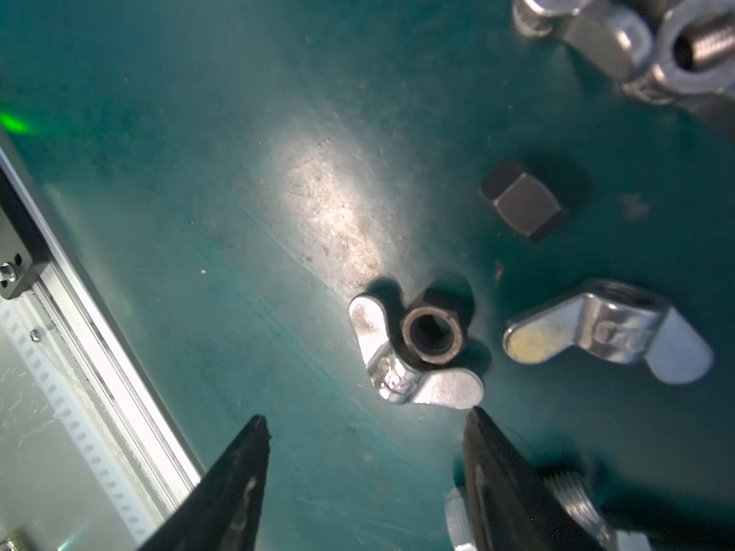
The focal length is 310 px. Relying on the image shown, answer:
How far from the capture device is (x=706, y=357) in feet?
0.311

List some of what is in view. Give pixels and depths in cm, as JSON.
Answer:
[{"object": "black nut", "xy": [430, 334], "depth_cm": 11.8}]

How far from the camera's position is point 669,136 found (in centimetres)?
8.3

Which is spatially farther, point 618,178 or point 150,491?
point 150,491

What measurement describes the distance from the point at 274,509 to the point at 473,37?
0.766ft

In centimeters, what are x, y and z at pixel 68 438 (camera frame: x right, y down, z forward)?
(-25.7, 13.0, 25.5)

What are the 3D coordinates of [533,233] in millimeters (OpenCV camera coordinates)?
(44, -11, 84)

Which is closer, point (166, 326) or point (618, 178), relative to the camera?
point (618, 178)

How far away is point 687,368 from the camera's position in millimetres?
96

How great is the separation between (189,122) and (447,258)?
12.1 cm

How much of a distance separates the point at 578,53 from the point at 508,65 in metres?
0.017

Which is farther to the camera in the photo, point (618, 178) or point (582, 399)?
point (582, 399)

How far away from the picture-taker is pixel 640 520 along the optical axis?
0.376 feet

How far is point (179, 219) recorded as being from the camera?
0.478ft

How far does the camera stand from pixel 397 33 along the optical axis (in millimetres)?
95

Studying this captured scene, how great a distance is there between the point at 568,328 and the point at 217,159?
14.4cm

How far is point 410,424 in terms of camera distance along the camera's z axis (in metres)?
0.135

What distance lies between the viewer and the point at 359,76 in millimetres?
101
